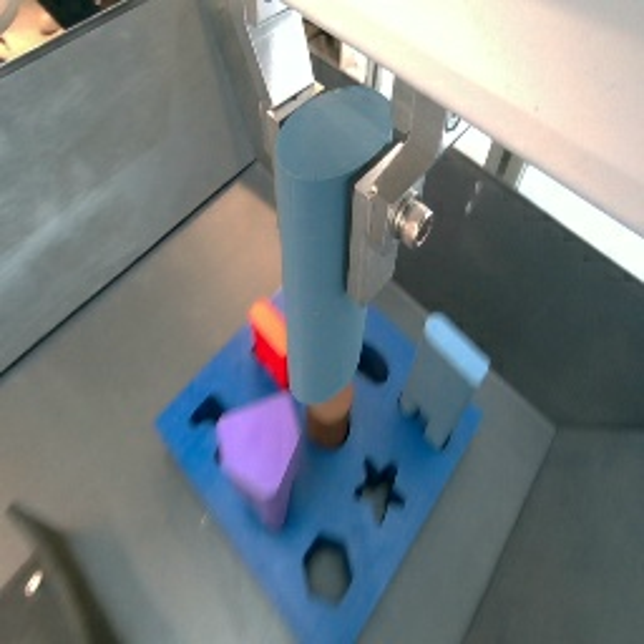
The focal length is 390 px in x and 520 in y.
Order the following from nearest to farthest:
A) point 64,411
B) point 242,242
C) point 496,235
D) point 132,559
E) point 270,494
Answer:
point 270,494 → point 132,559 → point 496,235 → point 64,411 → point 242,242

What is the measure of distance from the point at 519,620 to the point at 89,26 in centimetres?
66.1

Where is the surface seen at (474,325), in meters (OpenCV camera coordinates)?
(0.188, 0.004, 0.461)

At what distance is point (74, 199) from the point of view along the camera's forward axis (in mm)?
477

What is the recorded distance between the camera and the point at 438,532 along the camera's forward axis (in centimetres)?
38.8

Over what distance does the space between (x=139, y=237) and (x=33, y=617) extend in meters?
0.33

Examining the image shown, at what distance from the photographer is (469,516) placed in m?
0.40

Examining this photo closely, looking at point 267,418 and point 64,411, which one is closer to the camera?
point 267,418

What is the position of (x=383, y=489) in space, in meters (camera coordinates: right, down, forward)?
(0.069, 0.126, 0.392)

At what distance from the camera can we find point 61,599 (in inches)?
12.04

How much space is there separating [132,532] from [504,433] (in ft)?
1.30

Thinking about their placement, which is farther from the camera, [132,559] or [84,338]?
[84,338]

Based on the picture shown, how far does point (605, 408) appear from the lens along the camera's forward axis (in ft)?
1.28

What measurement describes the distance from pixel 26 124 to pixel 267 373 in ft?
1.17

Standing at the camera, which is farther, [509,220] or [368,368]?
[368,368]

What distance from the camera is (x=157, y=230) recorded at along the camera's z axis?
0.53 m

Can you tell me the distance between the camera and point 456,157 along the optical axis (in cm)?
39.8

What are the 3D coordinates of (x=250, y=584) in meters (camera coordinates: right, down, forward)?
(-0.060, 0.185, 0.365)

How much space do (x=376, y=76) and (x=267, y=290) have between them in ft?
0.83

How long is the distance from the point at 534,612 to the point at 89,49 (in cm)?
64.9

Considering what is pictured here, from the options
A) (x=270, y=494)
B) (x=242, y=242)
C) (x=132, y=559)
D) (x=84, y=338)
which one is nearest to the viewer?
(x=270, y=494)

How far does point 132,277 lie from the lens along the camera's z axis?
510 mm

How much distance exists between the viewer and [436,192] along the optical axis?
43.0 centimetres
